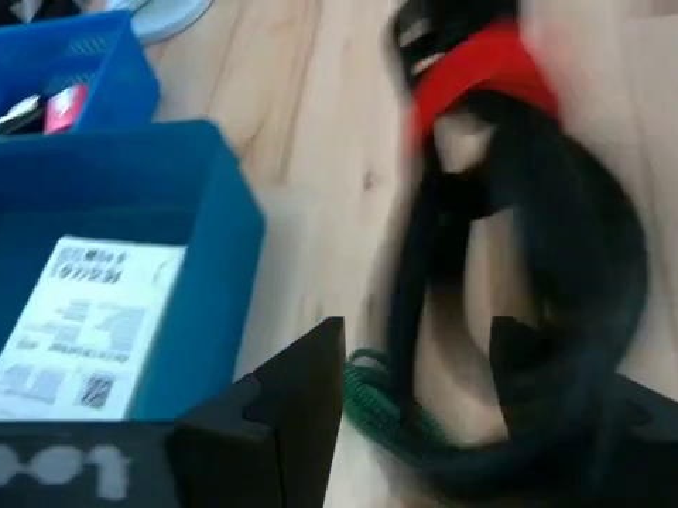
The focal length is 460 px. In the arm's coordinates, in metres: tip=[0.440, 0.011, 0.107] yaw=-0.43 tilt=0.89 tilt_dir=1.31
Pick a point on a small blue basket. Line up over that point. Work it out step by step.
Small blue basket: pixel (12, 62)
Where the gripper would land: (455, 422)
Offset right in the picture ≈ -0.301 m
Offset up in the picture ≈ 0.257 m
Picture right, in the arm's axes = (cos(yaw), sin(yaw)) = (cos(-0.43), sin(-0.43)) = (0.909, -0.417)
Picture up, in the arm's axes = (-sin(yaw), cos(yaw)) = (0.417, 0.909)
Move = offset right · picture right + offset up · picture up = -0.301 · (0.909, -0.417) + 0.257 · (0.417, 0.909) = (-0.166, 0.359) m
New position = tip + move = (0.440, 0.011) + (-0.166, 0.359) = (0.274, 0.370) m
Distance to move = √((-0.166)² + 0.359²) = 0.396 m
Lined up before moving (within 0.02 m)? 0.396 ≥ 0.02, so no
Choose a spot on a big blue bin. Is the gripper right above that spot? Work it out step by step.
Big blue bin: pixel (146, 184)
Where the gripper would land: (455, 422)
Offset right in the picture ≈ -0.166 m
Offset up in the picture ≈ 0.133 m
Picture right, in the arm's axes = (cos(yaw), sin(yaw)) = (cos(-0.43), sin(-0.43)) = (0.909, -0.417)
Picture up, in the arm's axes = (-sin(yaw), cos(yaw)) = (0.417, 0.909)
Move = offset right · picture right + offset up · picture up = -0.166 · (0.909, -0.417) + 0.133 · (0.417, 0.909) = (-0.095, 0.190) m
New position = tip + move = (0.440, 0.011) + (-0.095, 0.190) = (0.345, 0.201) m
Distance to move = √((-0.095)² + 0.190²) = 0.212 m
Lined up (within 0.02 m)? 0.212 ≥ 0.02, so no
